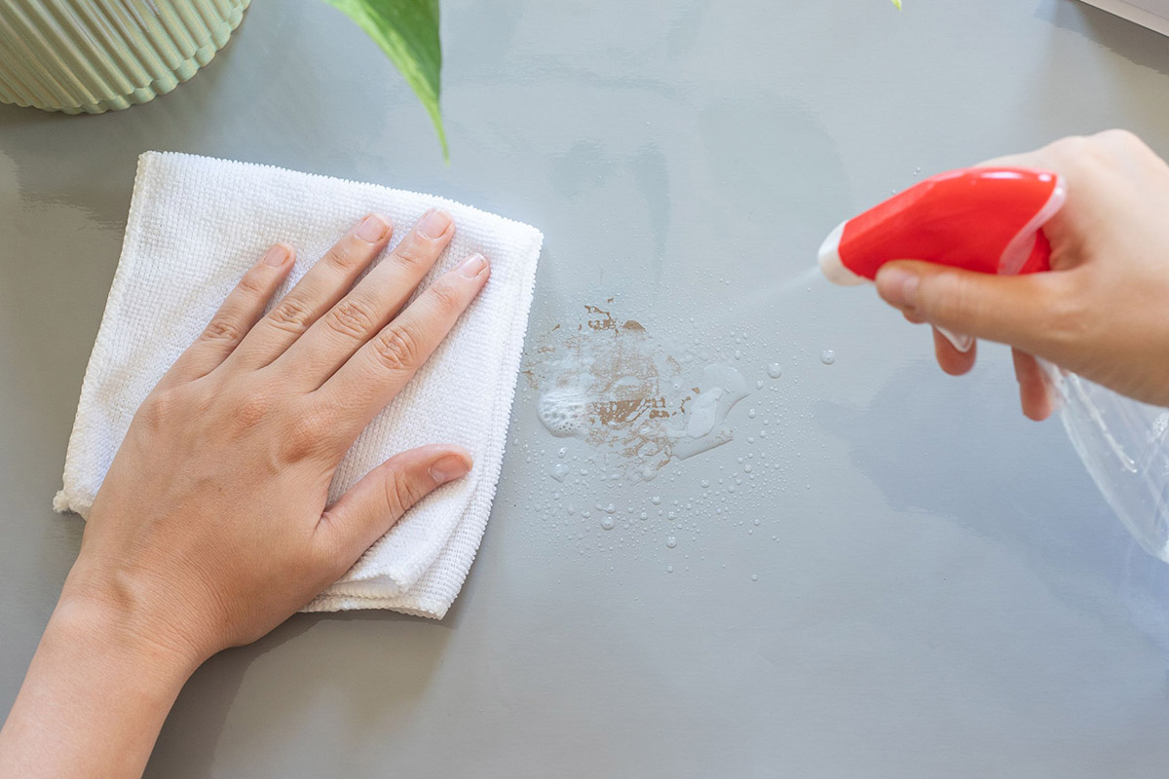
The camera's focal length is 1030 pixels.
3D distance between the folded cloth at (433,408) and the spot at (1035,451) - 22.0 centimeters
3D distance between the spot at (712,6) and the spot at (963,540) - 22.1 centimeters
the folded cloth at (433,408) observed depth - 36.4 centimeters
distance from camera to the spot at (712,6) - 39.5 centimeters
the spot at (1035,451) distance from lens - 38.1 centimeters
camera-to-spot at (963,540) distance - 37.5 centimeters
estimated depth of the spot at (122,451) - 35.5 centimeters
